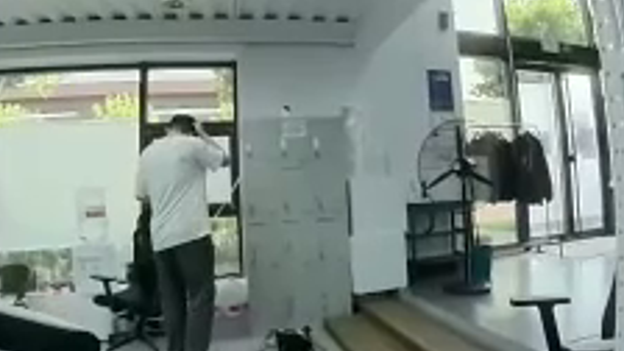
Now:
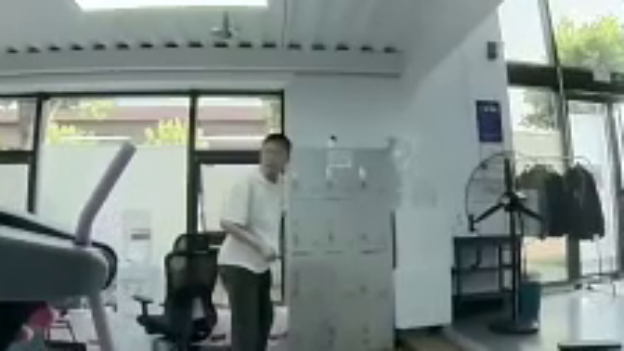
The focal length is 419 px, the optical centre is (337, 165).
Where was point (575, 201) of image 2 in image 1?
[523, 167]
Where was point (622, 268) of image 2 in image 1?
[569, 231]
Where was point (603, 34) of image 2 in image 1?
[551, 6]
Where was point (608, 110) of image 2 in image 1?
[556, 79]
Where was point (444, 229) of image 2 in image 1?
[398, 196]
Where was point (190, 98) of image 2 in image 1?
[140, 72]
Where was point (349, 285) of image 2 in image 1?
[306, 254]
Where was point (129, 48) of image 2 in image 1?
[76, 21]
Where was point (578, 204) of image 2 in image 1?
[526, 170]
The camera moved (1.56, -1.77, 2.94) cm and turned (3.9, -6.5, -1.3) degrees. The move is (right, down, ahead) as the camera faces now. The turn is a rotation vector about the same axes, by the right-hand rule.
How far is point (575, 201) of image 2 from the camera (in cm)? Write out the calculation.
Same point in image 1: (523, 167)
Lens distortion: too large to triangulate
Depth ≈ 382.4 cm
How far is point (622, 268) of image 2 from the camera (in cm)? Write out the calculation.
Same point in image 1: (569, 231)
Lens distortion: too large to triangulate
Depth ≈ 436.4 cm
